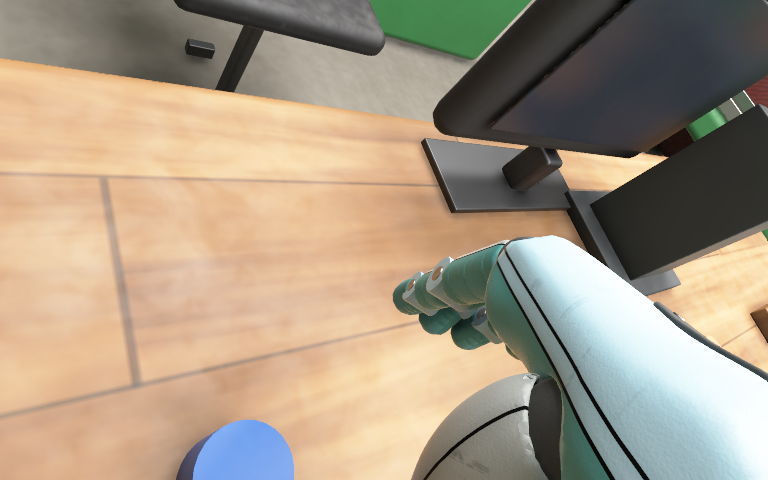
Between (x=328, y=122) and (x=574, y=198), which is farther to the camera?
(x=574, y=198)

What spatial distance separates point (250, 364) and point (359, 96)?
5.692ft

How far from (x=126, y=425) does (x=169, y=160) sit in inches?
6.17

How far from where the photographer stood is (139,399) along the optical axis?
0.229m

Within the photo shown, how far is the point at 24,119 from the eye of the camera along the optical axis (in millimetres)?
260

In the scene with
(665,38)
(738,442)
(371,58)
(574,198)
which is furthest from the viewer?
(371,58)

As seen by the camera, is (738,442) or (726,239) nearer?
(738,442)

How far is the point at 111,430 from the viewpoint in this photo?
217mm

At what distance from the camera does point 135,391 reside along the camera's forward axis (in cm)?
23.0

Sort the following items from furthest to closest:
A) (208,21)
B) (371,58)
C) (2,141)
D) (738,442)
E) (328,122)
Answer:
(371,58) > (208,21) > (328,122) > (2,141) > (738,442)

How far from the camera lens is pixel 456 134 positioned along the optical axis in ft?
1.203

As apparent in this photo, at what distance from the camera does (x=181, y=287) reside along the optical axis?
26.6 centimetres

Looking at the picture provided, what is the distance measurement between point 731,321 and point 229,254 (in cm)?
72.5

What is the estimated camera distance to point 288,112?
378 millimetres

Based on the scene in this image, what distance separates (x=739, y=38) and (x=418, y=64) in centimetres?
201.7

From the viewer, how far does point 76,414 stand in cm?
21.3

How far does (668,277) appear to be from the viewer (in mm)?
601

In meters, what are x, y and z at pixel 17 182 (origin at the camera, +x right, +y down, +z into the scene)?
(-0.187, -0.029, 0.244)

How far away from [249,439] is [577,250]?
0.564 ft

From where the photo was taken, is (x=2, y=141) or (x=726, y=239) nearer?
(x=2, y=141)

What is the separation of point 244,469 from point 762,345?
0.805m

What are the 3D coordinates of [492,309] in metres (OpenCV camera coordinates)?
(0.028, 0.018, 0.125)

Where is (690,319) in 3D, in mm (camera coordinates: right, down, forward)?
(395, 102, 615)
